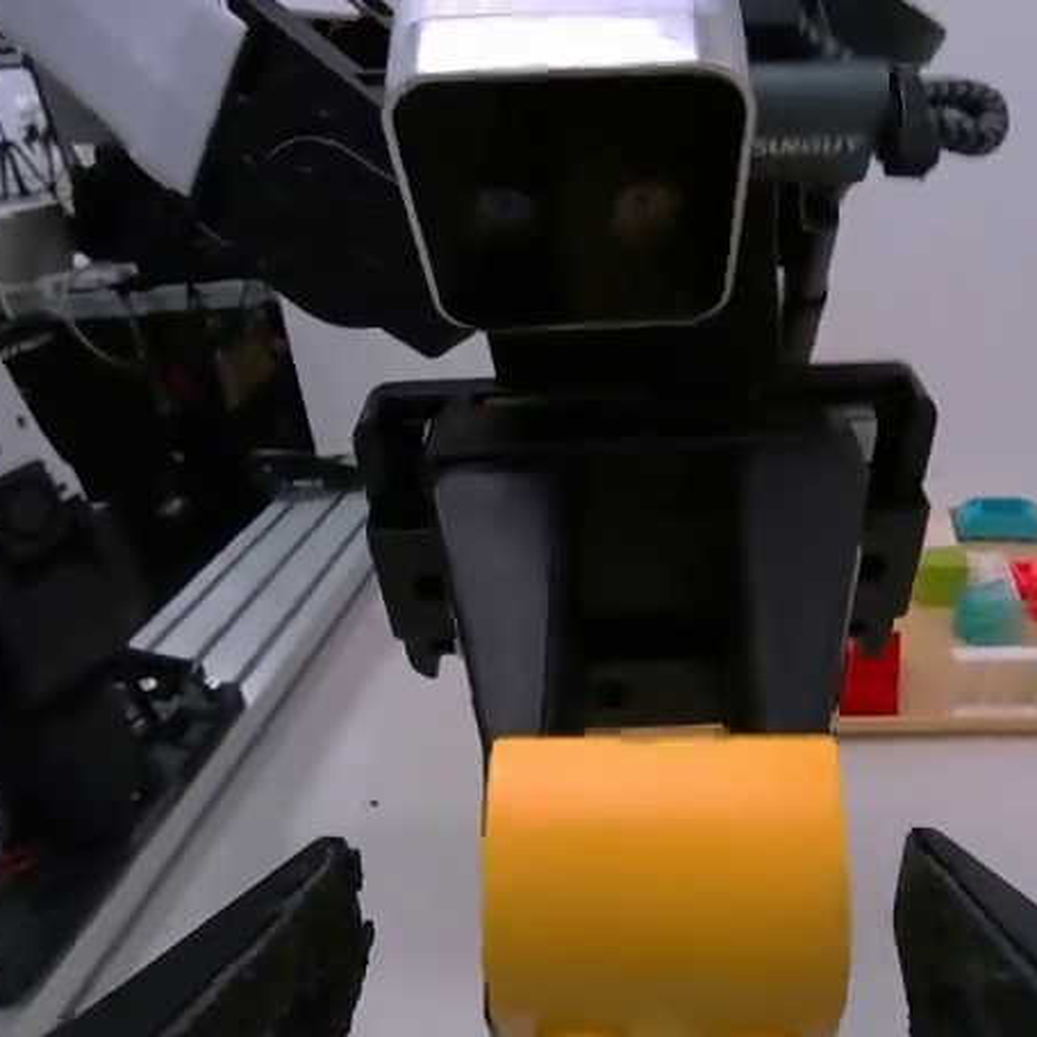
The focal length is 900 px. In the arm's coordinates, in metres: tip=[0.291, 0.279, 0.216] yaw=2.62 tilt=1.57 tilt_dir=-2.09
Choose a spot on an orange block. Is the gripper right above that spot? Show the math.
Orange block: pixel (669, 844)
Where the gripper would land: (630, 883)
Error right in the picture ≈ 0.005 m
Error up in the picture ≈ -0.012 m (measured in the arm's xy plane; from this camera angle, the point appears above the landing spot)
Picture right, in the arm's axes = (cos(yaw), sin(yaw)) = (cos(2.62), sin(2.62)) = (-0.867, 0.498)
Picture up, in the arm's axes = (-sin(yaw), cos(yaw)) = (-0.498, -0.867)
Move = error right · picture right + error up · picture up = 0.005 · (-0.867, 0.498) + (-0.012) · (-0.498, -0.867) = (0.002, 0.013) m
New position = tip + move = (0.291, 0.279) + (0.002, 0.013) = (0.293, 0.292) m
Length of the move = √(0.002² + 0.013²) = 0.013 m
Lined up (within 0.02 m)? 0.013 < 0.02, so yes
